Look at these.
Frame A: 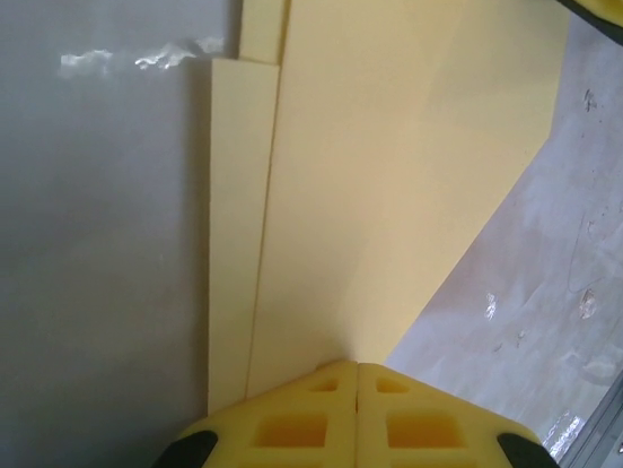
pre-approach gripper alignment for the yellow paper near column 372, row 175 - Right: 3 mm, then up: 43 mm
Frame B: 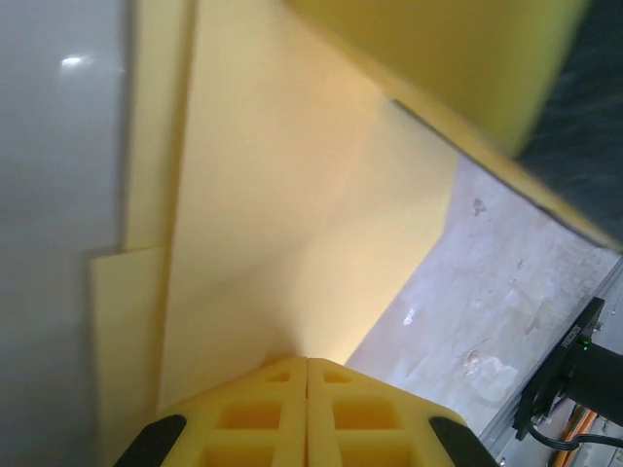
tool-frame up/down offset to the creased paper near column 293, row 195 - Up: 45 mm
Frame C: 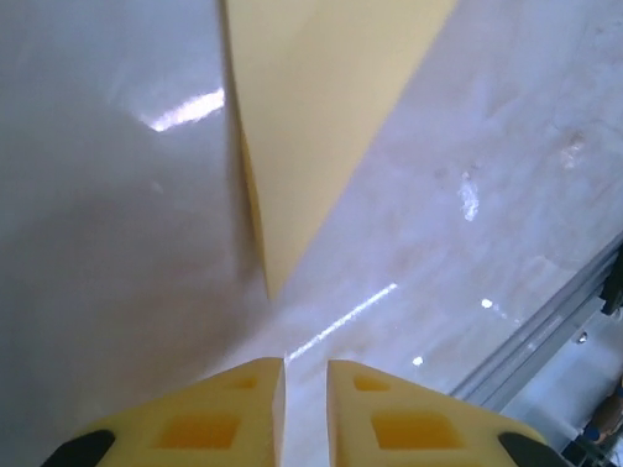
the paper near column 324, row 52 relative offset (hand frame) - Right: 2 mm, then up: 60 mm, then forward: 11 mm
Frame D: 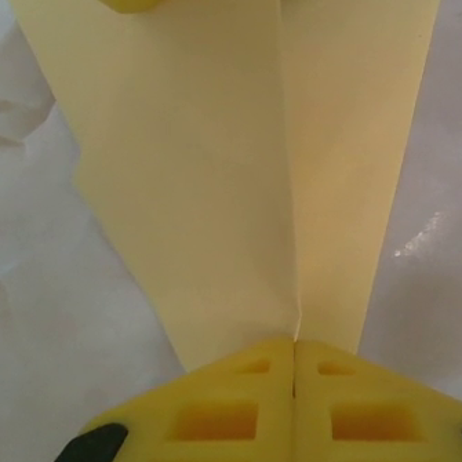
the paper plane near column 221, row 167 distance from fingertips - 39 mm
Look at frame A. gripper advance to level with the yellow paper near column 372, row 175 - 10 mm
